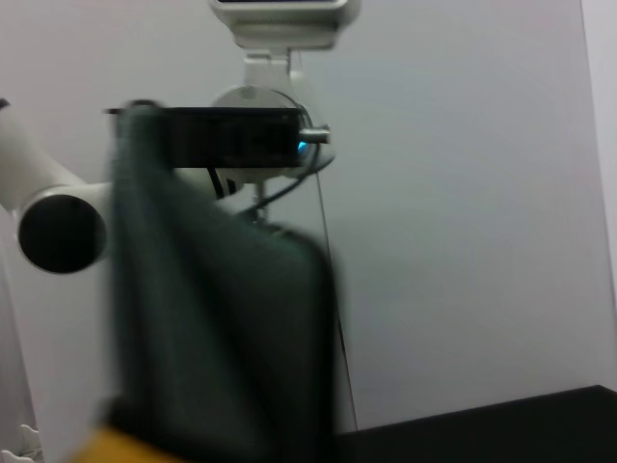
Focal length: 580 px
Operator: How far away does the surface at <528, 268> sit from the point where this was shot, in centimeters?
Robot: Approximately 83.9 cm.
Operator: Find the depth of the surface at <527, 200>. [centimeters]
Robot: Roughly 82.9 cm.
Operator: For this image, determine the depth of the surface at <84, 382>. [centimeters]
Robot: That's 78.2 cm.
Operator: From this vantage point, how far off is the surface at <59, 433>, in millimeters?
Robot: 783 mm.
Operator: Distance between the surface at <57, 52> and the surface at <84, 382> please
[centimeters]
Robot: I'd say 42.6 cm.
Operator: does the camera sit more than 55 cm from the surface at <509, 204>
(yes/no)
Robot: yes
